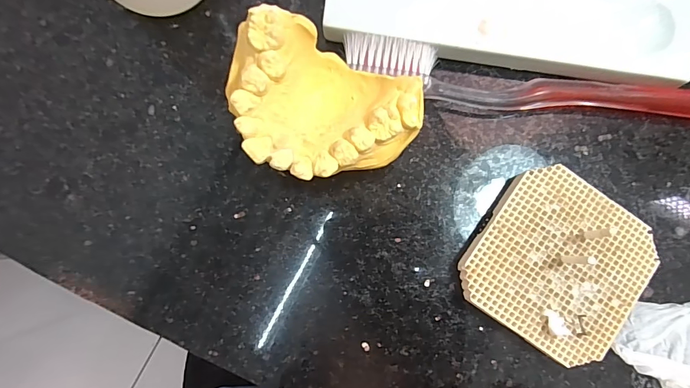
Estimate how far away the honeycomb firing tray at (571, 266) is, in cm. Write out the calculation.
Opposite edges: (479, 225), (625, 324)
True span ≈ 7.1 cm
Span in the image = √((625 − 479)² + (324 − 225)²) = 176 px
Focal length ≈ 390 px
Depth = focal length × true span / span in the image = 390 × 7.1 / 176 = 15.7 cm
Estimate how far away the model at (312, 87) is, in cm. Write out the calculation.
Opposite edges: (224, 92), (423, 92)
True span ≈ 7.3 cm
Span in the image = 423 − 224 = 199 px
Depth = focal length × true span / span in the image = 390 × 7.3 / 199 = 14.3 cm
